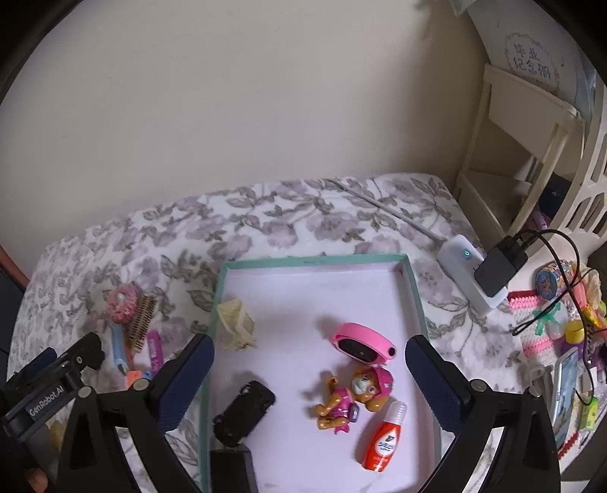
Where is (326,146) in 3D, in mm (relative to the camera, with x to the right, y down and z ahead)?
(35, -225, 393)

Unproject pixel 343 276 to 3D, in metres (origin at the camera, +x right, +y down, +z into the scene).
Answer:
(0.046, 0.011, 0.293)

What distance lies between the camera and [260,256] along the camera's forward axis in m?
0.322

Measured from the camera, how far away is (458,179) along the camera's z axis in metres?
0.437

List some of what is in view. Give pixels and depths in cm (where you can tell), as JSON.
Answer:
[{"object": "cream shelf", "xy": [524, 152]}, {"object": "white power strip", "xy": [467, 273], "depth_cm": 25.3}, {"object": "teal-rimmed tray", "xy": [315, 259], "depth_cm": 28.3}, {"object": "black toy car", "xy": [245, 413], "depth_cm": 18.3}, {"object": "red bottle", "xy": [383, 436], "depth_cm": 16.6}, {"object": "pink watch", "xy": [362, 343]}]

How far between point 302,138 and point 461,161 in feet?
1.205

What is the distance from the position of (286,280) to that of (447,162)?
441 millimetres

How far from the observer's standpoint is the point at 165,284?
0.308 meters

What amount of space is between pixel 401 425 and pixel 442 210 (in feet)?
1.139

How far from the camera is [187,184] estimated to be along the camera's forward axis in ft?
1.363

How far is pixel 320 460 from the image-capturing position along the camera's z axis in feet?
0.565

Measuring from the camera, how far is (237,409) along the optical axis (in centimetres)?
18.4

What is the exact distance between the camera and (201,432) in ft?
0.563

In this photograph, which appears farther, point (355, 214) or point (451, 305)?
point (355, 214)

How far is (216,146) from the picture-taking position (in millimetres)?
369

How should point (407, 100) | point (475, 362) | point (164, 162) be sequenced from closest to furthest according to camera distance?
point (475, 362) < point (407, 100) < point (164, 162)

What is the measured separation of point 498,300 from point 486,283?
33mm

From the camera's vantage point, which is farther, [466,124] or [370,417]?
[466,124]
